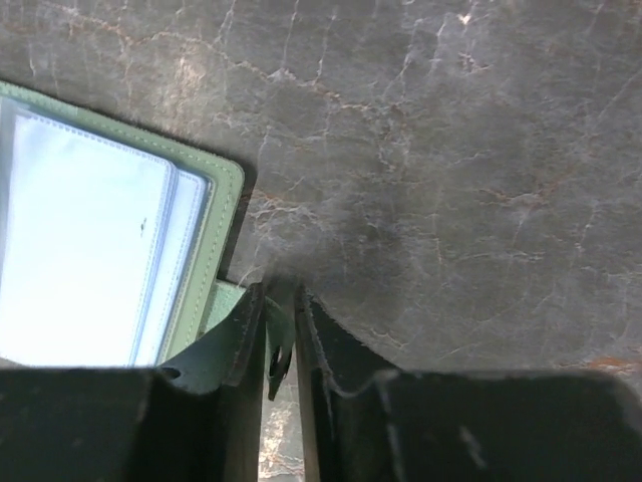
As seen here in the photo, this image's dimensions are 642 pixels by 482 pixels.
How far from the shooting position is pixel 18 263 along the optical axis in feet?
0.474

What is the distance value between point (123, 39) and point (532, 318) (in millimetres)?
162

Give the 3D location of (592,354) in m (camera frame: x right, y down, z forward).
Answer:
(0.092, 0.039, 0.155)

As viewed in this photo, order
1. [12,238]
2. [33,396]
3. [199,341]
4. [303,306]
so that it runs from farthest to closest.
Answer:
[12,238] → [303,306] → [199,341] → [33,396]

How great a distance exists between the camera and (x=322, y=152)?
139 mm

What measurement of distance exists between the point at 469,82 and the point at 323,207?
0.188 feet

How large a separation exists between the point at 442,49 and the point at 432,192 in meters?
0.042

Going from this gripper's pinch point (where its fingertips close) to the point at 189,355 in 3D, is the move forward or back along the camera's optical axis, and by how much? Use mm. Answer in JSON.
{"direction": "back", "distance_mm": 65}

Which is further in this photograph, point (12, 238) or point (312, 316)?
point (12, 238)

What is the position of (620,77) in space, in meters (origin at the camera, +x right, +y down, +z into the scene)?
(0.085, -0.046, 0.130)

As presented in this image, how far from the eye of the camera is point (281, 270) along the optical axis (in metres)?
0.151

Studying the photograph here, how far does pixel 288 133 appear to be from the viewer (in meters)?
0.137

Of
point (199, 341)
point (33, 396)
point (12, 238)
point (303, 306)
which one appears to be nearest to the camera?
point (33, 396)

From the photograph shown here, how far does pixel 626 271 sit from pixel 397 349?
7.7cm

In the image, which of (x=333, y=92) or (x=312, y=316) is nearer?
(x=312, y=316)

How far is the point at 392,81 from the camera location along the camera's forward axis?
132 mm

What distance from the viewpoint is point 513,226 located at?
0.144m

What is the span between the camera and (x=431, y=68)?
5.16 inches

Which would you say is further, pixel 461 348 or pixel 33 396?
pixel 461 348

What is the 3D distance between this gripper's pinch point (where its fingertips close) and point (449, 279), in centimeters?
5.7

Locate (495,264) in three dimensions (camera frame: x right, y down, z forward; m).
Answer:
(0.057, 0.008, 0.147)

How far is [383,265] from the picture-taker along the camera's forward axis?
5.87 inches

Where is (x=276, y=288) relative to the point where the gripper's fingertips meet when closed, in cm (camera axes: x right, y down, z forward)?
(-0.2, 0.0, 0.4)

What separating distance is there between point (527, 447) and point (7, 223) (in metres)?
0.165

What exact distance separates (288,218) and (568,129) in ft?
0.291

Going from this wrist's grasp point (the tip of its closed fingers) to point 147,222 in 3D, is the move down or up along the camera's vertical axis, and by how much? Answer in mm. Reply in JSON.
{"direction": "up", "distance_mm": 23}

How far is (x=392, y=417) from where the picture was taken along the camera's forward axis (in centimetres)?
3.4
